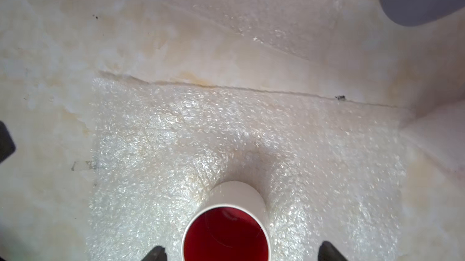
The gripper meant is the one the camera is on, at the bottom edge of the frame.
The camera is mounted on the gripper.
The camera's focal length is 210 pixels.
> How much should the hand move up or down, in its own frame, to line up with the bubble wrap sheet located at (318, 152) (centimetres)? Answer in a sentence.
Move 3.9 centimeters down.
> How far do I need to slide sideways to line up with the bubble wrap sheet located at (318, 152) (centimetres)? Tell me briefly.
Best guess: 9.1 centimeters to the right.
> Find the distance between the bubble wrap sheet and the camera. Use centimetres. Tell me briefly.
Somewhere near 25.5 centimeters.
